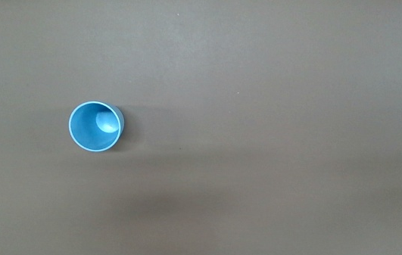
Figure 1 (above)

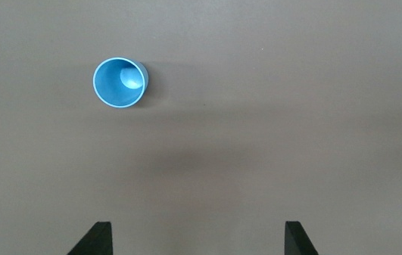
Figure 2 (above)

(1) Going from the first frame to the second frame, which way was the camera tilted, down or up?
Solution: down
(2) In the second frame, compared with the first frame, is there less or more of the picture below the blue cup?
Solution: more
